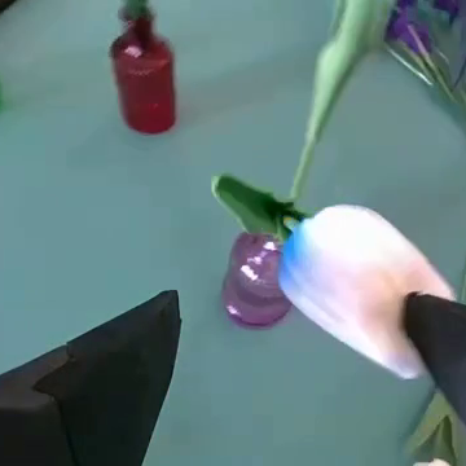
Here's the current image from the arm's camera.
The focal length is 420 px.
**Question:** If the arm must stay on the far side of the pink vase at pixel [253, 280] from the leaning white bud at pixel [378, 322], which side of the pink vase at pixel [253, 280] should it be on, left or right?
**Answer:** left

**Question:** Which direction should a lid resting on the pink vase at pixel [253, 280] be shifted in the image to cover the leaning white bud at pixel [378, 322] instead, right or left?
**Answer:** right

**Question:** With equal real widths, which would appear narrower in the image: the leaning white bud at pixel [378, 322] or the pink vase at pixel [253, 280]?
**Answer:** the pink vase

